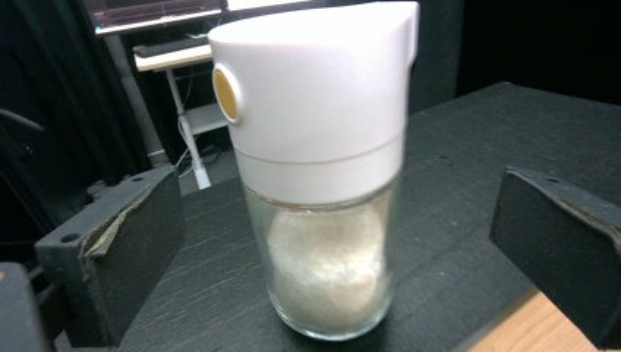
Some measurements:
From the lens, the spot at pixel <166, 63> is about 145 centimetres away.
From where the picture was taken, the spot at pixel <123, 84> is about 194 centimetres away.
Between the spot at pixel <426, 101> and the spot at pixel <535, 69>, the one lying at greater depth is the spot at pixel <426, 101>.
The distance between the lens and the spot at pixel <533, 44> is 109 centimetres.
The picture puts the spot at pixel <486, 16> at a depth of 121 centimetres.
